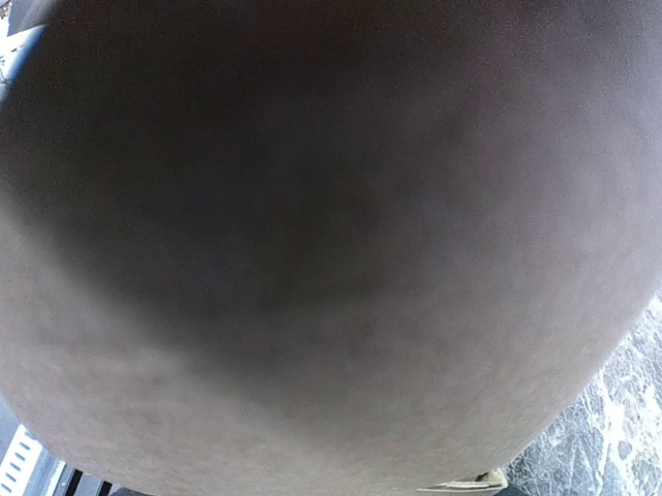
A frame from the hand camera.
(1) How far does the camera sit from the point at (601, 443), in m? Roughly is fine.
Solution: Somewhere near 0.18 meters.
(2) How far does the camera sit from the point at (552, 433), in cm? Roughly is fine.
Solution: Depth: 20 centimeters.
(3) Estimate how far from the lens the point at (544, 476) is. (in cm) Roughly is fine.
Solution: 17 centimeters.
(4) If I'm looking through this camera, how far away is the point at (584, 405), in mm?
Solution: Approximately 206 millimeters.
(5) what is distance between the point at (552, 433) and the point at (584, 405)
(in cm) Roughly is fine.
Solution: 4 centimeters or so.
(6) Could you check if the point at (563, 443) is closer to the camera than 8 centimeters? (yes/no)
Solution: No.
